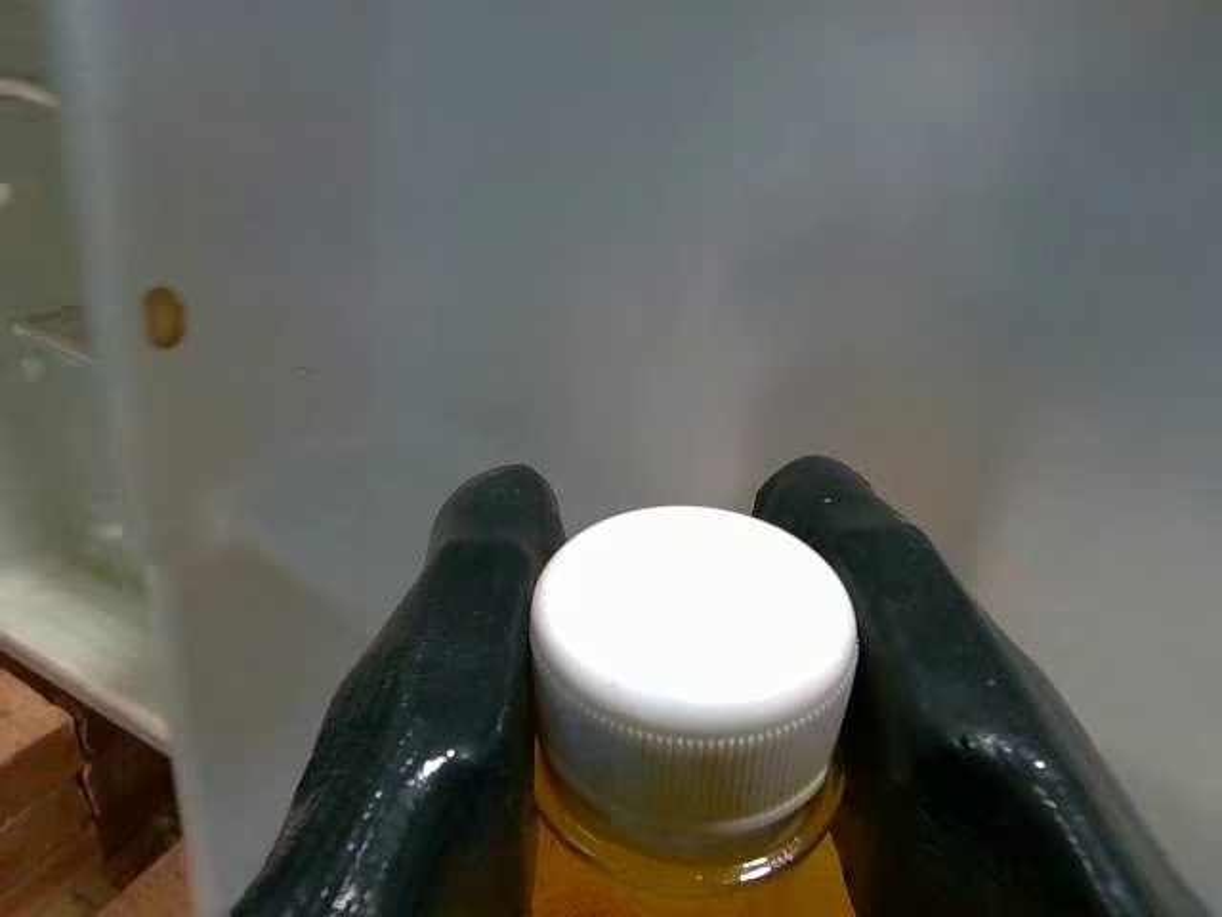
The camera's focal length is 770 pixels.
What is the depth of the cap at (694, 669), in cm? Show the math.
True span ≈ 2.9 cm
Opposite edges: (694, 507), (694, 849)
Span in pixels = 849 - 507 = 342 px
Distance from the camera = focal length × true span / span in pixels = 770 × 2.9 / 342 = 6.5 cm
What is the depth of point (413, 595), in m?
0.07
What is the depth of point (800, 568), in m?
0.07
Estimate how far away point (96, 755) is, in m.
0.67
